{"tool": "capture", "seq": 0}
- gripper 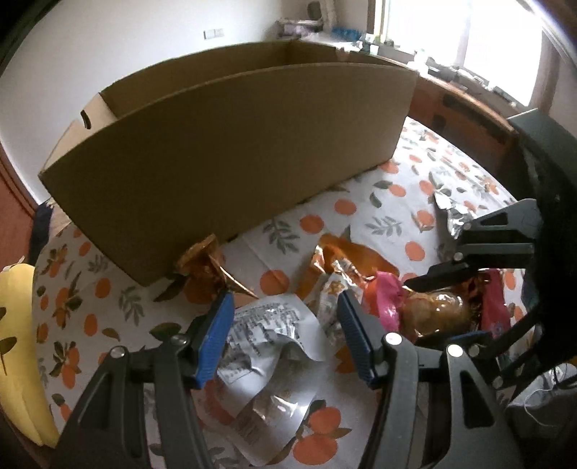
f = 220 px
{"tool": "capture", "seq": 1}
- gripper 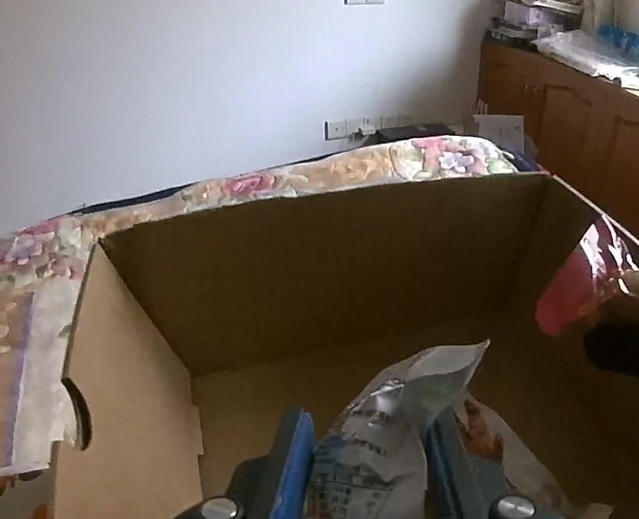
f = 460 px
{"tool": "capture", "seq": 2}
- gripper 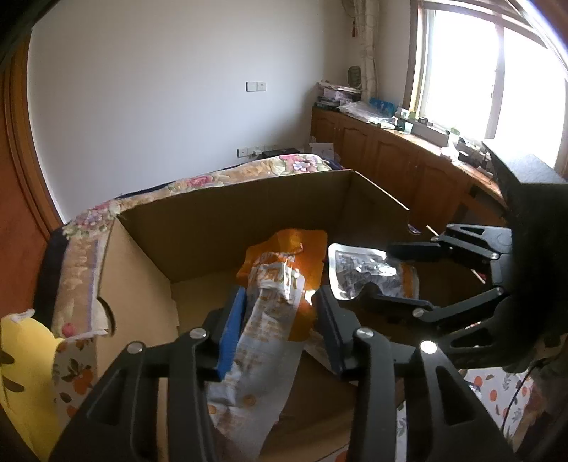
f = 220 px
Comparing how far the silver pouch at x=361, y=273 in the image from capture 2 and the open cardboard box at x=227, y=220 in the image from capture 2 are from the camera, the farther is the open cardboard box.
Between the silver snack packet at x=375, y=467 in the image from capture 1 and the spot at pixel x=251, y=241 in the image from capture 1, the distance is 189 mm.
